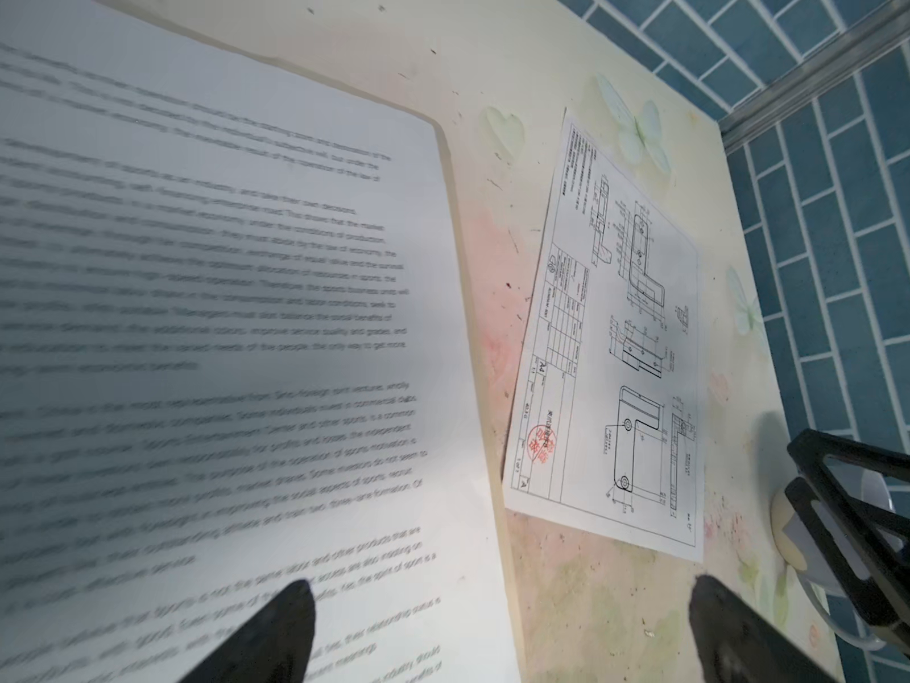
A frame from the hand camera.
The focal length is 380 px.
[request] What left-right shift would put the TCP in line with the diagram sheet at pixel (603,465) in cm?
[reply] 7.4 centimetres to the right
[request] How much more forward travel do the fingers need to be level with the diagram sheet at pixel (603,465) in cm?
[reply] 14.7 centimetres
